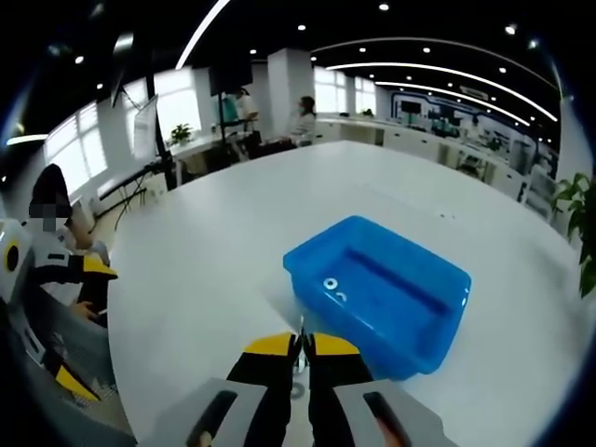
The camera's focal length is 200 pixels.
What is the distance between the camera and the surface at (210, 144) in inches? Number only. 68.5
Need depth of the blue container located at (409, 320) from the camera. Report lengths in inches. Number only. 6.8
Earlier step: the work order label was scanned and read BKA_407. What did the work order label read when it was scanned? It read BKA_407.
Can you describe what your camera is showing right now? My black and yellow gripper is over a white table with a blue plastic bin holding small ring-shaped pieces, in an open office with people and desks in the background.
Are the camera and the surface at (226, 229) less than 8 in apart? Yes or no? No.
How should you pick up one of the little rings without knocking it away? Lower the open jaws slowly around the ring and close them gently on its outer edge.
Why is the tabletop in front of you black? The tabletop isn't black; it's white.
Camera distance of the surface at (277, 201) in inches? Number only. 15.8
